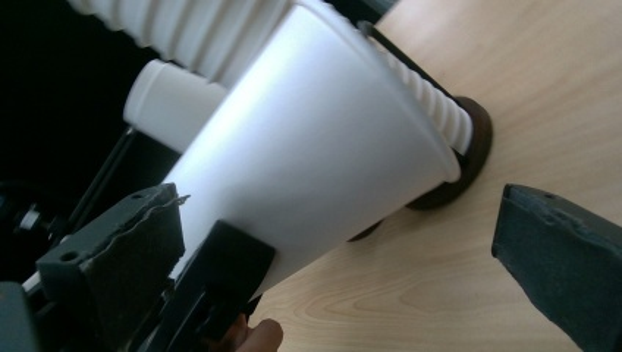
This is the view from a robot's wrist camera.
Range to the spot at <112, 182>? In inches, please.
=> The camera is 39.9 in from the spot at <112, 182>.
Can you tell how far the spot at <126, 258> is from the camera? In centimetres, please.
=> 7.2 cm.
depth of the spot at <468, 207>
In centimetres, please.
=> 23.5 cm or so.
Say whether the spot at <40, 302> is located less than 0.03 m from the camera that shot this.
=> Nope.
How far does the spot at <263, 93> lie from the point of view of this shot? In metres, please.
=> The camera is 0.091 m from the spot at <263, 93>.
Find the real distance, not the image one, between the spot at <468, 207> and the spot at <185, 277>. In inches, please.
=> roughly 8.3 in
